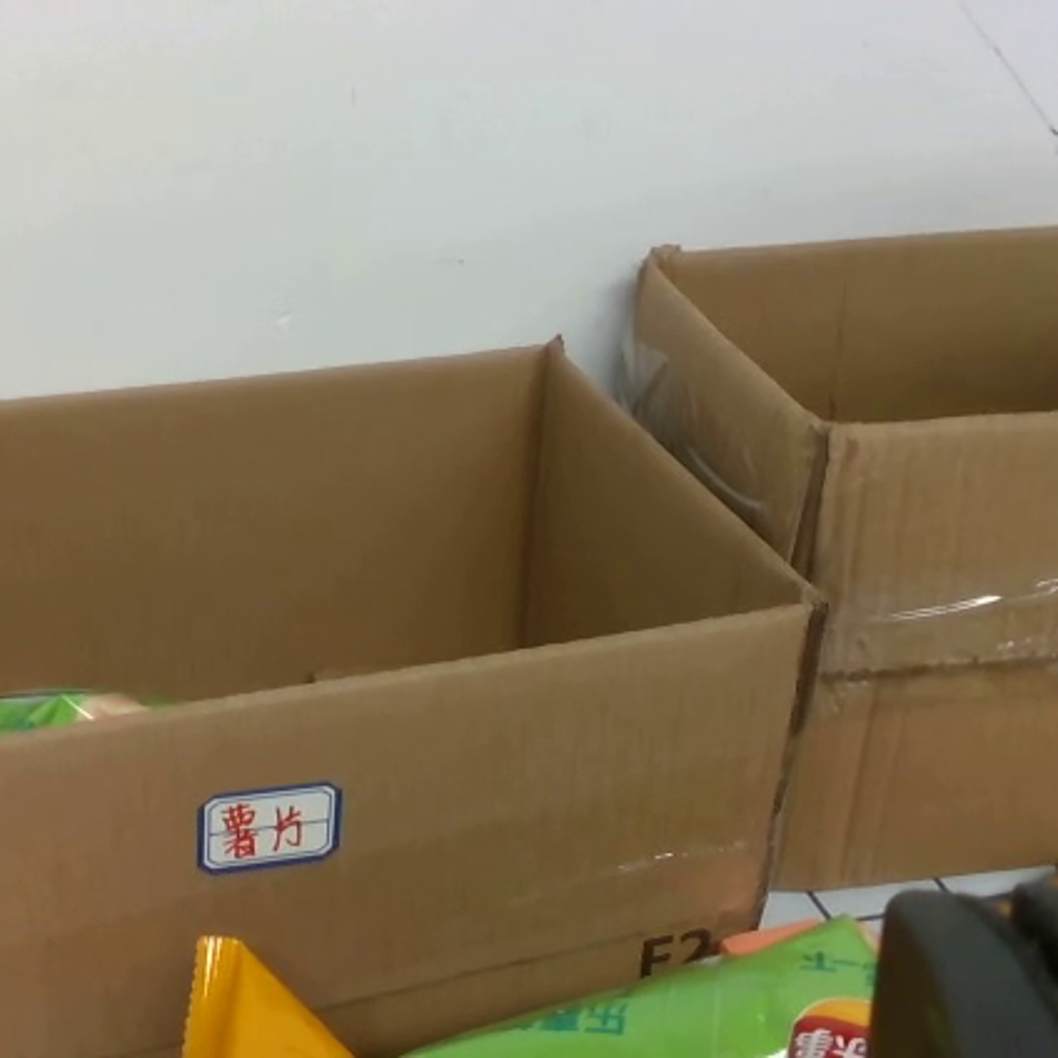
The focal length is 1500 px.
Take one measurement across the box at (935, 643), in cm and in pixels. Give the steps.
Physical span ~ 25.2 cm
Edges: (912, 238), (949, 871)
Span in pixels = sqrt((949 - 912)**2 + (871 - 238)**2) = 634 px
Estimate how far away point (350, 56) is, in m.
0.534
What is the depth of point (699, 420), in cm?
53.8
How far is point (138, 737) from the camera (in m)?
0.374
